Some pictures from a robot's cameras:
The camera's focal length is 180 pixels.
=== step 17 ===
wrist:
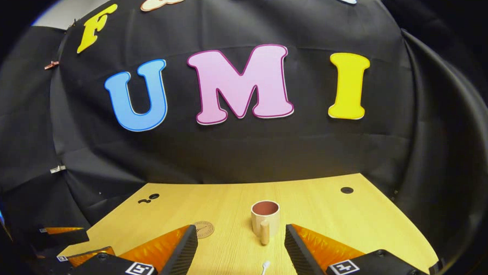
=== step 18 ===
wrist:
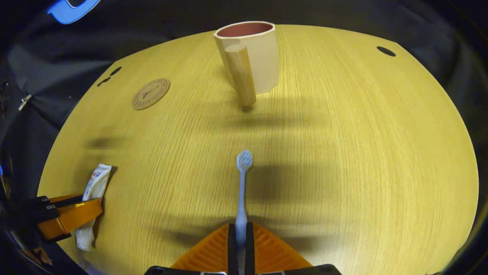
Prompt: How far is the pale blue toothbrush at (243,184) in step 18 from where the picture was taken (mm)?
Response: About 168 mm

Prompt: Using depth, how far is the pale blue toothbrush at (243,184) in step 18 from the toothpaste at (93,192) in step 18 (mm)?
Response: About 224 mm

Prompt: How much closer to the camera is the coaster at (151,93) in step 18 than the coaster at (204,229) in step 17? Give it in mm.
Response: 160 mm

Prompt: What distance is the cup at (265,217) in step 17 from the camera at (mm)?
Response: About 377 mm

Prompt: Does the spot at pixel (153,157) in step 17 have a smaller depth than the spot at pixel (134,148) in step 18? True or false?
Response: False

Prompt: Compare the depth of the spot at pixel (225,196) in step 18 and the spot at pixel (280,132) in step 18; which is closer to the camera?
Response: The spot at pixel (225,196) in step 18

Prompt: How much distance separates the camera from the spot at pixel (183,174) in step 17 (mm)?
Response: About 808 mm

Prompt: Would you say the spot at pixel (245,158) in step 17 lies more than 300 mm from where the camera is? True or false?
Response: True

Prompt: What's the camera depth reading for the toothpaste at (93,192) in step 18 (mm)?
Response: About 175 mm

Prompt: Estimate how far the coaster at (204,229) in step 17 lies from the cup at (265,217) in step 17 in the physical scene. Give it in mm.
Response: About 229 mm

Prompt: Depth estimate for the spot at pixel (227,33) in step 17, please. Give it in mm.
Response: About 512 mm

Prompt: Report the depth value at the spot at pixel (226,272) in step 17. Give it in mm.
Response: About 289 mm

